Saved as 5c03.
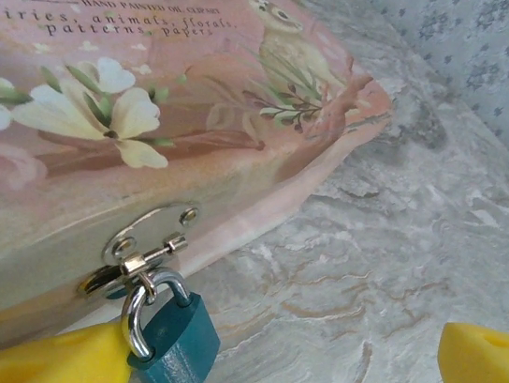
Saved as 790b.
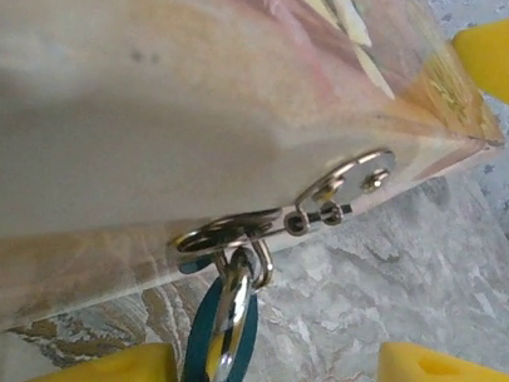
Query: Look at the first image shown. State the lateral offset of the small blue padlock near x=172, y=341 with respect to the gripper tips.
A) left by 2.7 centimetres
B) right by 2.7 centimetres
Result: A
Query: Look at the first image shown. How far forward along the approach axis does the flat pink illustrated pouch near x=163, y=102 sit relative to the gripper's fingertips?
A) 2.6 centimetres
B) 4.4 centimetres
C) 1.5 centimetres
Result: C
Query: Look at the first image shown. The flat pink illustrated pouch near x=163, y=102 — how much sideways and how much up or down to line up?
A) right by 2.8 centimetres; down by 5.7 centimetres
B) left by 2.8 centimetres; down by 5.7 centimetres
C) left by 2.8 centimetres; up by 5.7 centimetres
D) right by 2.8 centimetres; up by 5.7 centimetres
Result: C
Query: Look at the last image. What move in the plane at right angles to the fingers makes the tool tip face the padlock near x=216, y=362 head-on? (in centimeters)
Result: left by 1.0 centimetres; up by 1.0 centimetres
